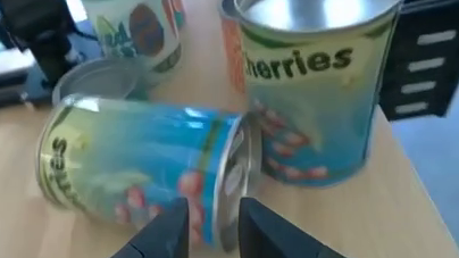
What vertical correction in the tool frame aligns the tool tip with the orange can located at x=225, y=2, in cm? Around 6.4 centimeters up, I think.
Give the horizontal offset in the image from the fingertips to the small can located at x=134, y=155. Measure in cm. It comes to 3.0 centimeters left.
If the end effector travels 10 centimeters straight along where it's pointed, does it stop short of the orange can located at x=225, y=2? Yep.
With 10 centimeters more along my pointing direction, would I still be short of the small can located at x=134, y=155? Nope.
